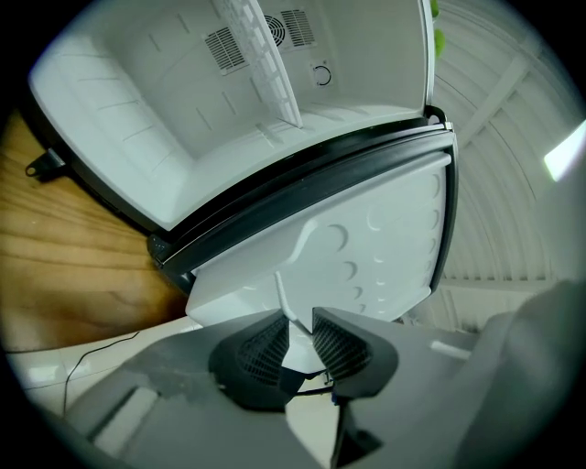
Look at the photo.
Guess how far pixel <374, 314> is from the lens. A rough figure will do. 25 cm.
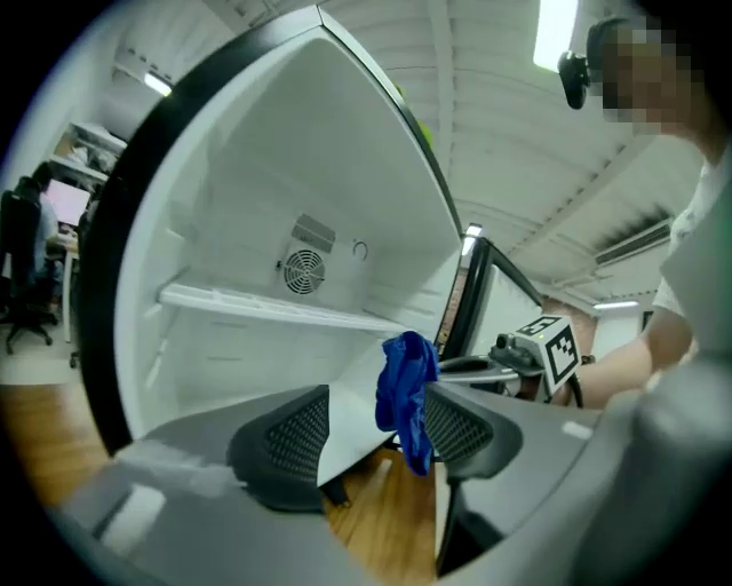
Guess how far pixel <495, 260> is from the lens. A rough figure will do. 31 cm.
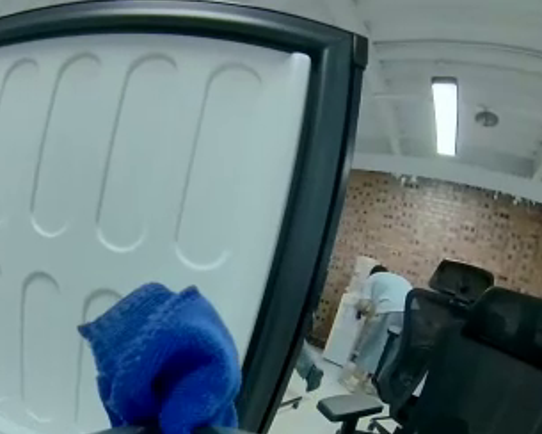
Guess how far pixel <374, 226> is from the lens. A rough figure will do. 363 cm.
